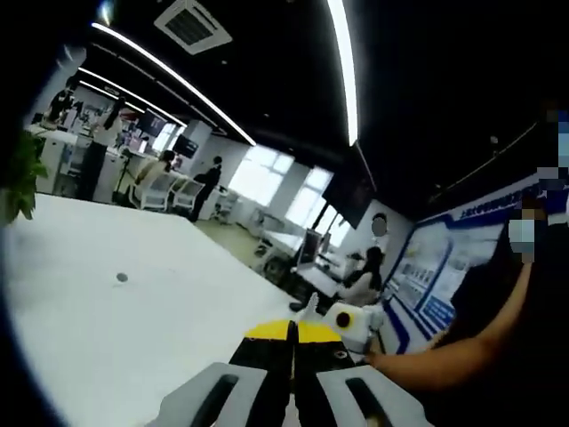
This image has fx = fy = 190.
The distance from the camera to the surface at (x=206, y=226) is 341 centimetres.
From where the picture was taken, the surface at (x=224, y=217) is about 434 centimetres away.
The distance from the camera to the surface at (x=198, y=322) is 42 centimetres.
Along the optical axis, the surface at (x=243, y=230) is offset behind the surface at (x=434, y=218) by 176 centimetres.
